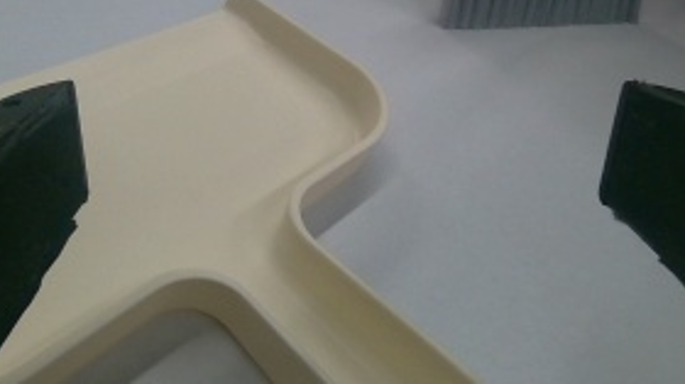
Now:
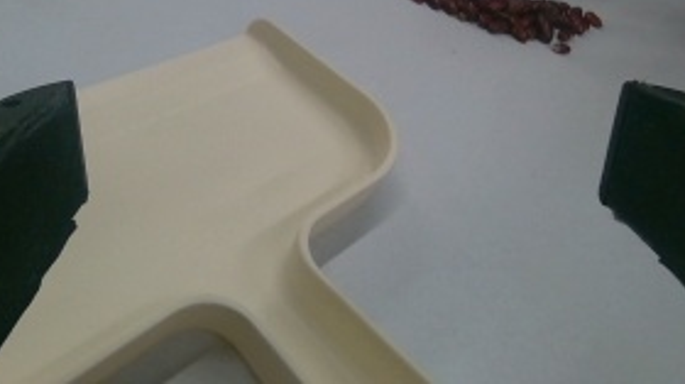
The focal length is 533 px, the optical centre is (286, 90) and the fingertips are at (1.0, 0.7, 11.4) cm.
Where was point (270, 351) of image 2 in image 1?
[265, 324]
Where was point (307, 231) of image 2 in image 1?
[297, 201]
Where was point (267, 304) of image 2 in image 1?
[259, 278]
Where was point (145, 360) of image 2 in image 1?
[128, 344]
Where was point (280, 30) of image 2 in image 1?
[261, 3]
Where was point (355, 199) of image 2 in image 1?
[347, 167]
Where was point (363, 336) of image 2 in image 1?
[364, 306]
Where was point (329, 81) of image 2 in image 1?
[313, 52]
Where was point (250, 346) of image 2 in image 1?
[241, 321]
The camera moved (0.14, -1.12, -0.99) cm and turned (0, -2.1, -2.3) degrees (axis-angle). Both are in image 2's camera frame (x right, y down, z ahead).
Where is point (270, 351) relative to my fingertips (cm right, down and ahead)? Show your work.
Match in image 1: (265, 324)
Lens distortion: small
Without the rotation = (265, 324) rotated by (0, 2.1, 2.3) degrees = (275, 323)
Disparity in y = 323 - 351 = -28 px
Pixels from centre = 323 - 90 = 233 px
Depth = (focal length * move down - pixels from centre * move ahead) / disparity = (533 * (-1.12) - 233 * (-0.99)) / (-28) = (-596.96 - (-230.67)) / (-28) = -366.29 / (-28) = 13.1 cm
Right of the camera = (x - centre x) * depth / focal length = (270 - 286) * 13.1 / 533 = -0.4 cm
Down from the camera = (y - centre y) * depth / focal length = (351 - 90) * 13.1 / 533 = 6.4 cm
Offset = (right, down, depth) - fingertips = (-0.4, 6.4, 13.1) - (1.0, 0.7, 11.4) = (-1.4, 5.7, 1.7) cm
Between the fingers? no
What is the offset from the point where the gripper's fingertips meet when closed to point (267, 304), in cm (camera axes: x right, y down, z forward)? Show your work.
Match in image 1: (259, 278)
Lens distortion: small
Without the rotation = (259, 278) rotated by (0, 2.1, 2.3) degrees = (271, 277)
Disparity in y = 277 - 304 = -27 px
Pixels from centre = 277 - 90 = 187 px
Depth = (focal length * move down - pixels from centre * move ahead) / disparity = (533 * (-1.12) - 187 * (-0.99)) / (-27) = (-596.96 - (-185.13)) / (-27) = -411.83 / (-27) = 15.3 cm
Right of the camera = (x - centre x) * depth / focal length = (267 - 286) * 15.3 / 533 = -0.5 cm
Down from the camera = (y - centre y) * depth / focal length = (304 - 90) * 15.3 / 533 = 6.1 cm
Offset = (right, down, depth) - fingertips = (-0.5, 6.1, 15.3) - (1.0, 0.7, 11.4) = (-1.5, 5.4, 3.9) cm
Between the fingers? no
